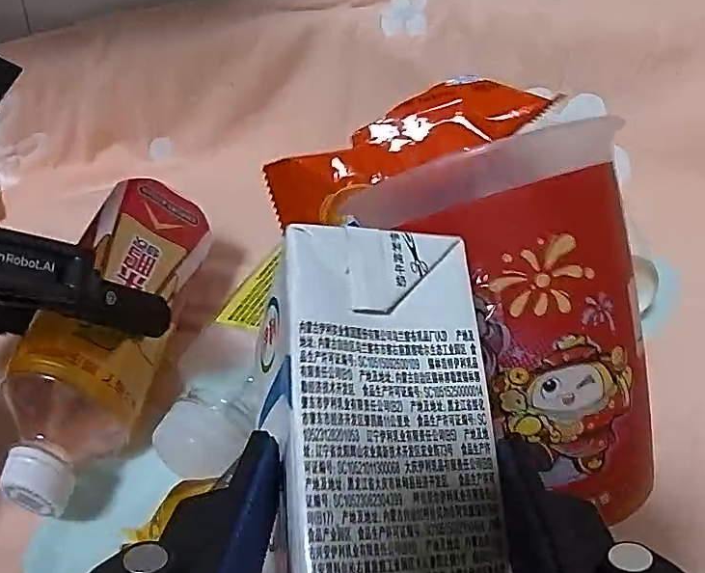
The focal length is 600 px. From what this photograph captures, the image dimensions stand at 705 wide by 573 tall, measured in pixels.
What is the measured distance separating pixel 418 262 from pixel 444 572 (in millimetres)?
61

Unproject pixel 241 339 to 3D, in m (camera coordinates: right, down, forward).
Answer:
(-0.044, 0.021, 0.232)

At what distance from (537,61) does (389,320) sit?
0.327 metres

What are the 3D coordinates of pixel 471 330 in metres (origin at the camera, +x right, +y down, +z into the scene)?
(0.023, 0.009, 0.116)

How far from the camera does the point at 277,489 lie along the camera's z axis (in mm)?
102

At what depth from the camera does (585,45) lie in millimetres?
360

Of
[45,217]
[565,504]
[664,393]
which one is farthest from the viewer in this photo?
[45,217]

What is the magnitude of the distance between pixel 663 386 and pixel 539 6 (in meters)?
0.264

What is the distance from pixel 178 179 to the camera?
0.453 metres

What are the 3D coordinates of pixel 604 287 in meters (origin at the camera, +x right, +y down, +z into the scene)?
(0.053, 0.000, 0.118)

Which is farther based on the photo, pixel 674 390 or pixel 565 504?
pixel 674 390

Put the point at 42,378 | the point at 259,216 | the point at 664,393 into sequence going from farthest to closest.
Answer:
the point at 259,216 → the point at 664,393 → the point at 42,378

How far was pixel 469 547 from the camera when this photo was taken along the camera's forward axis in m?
0.096

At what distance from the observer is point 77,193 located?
1.525 feet

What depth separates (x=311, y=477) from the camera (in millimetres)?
95

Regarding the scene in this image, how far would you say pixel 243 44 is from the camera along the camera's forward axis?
406 mm

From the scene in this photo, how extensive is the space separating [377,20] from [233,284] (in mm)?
206

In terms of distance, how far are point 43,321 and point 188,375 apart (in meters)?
0.078

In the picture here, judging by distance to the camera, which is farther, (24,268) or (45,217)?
(45,217)

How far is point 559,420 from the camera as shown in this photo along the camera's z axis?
12.4cm

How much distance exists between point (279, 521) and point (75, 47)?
18.10 inches

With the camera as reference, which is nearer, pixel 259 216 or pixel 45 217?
pixel 259 216

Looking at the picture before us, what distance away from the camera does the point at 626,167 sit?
0.376 metres
